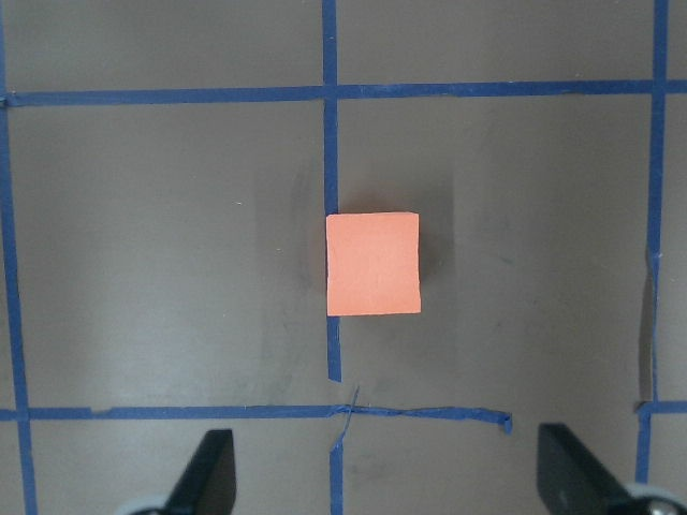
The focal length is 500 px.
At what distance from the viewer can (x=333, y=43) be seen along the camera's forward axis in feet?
1.166

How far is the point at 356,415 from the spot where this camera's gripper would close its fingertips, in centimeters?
23.5

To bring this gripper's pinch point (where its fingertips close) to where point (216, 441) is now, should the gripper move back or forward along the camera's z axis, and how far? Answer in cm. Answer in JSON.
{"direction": "back", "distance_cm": 2.4}

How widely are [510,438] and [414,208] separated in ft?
0.634

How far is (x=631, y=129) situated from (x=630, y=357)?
0.170 meters

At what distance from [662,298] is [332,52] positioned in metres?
0.305

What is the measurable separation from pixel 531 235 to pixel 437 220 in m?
0.071

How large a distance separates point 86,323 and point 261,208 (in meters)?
0.162

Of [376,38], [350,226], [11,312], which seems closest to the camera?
[350,226]

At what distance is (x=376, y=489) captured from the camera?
1.289ft

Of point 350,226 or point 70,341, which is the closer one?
point 350,226

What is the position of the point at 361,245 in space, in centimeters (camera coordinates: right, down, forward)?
(1.0, -0.9, 31.4)

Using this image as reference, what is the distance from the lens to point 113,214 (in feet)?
1.219

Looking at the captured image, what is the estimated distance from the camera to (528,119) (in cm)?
35.9

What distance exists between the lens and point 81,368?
386 millimetres

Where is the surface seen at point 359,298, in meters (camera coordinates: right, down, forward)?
(0.009, 0.025, 0.317)

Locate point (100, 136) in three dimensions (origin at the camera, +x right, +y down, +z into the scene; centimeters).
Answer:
(-18.0, -9.0, 36.5)

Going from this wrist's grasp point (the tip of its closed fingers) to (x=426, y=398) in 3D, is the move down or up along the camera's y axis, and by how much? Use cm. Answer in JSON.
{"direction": "down", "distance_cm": 5.0}

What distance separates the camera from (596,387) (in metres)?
0.381

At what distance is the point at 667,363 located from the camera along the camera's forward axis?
37.8 cm

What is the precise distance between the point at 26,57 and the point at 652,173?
46.3 cm

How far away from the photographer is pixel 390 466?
391 mm

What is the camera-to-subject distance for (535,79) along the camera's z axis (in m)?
0.356

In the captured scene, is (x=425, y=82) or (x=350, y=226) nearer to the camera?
(x=350, y=226)

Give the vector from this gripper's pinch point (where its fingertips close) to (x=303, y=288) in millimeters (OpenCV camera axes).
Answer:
(-44, -36, 216)

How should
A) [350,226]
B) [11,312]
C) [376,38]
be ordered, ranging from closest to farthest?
1. [350,226]
2. [376,38]
3. [11,312]
